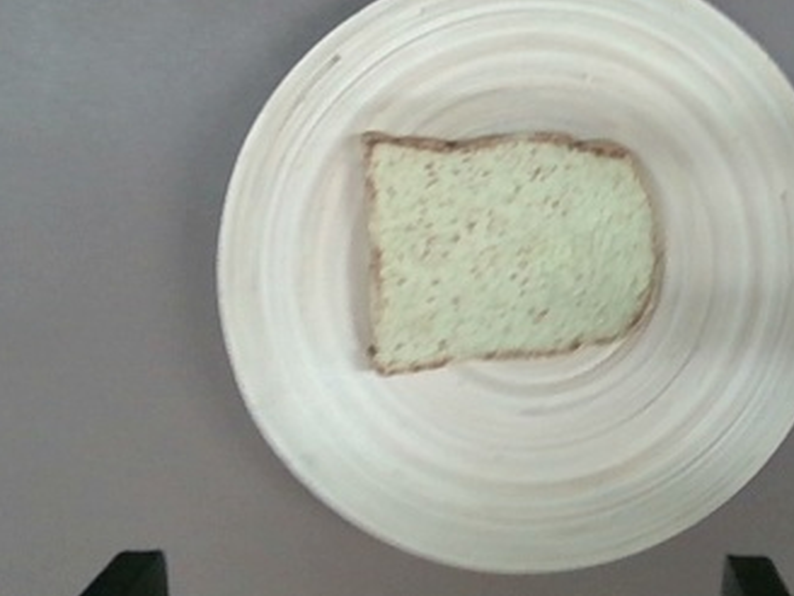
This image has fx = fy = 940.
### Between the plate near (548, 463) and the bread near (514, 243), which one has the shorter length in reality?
the bread

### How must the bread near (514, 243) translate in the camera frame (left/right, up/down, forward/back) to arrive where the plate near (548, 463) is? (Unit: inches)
right 0.7 inches; down 4.5 inches; forward 1.2 inches

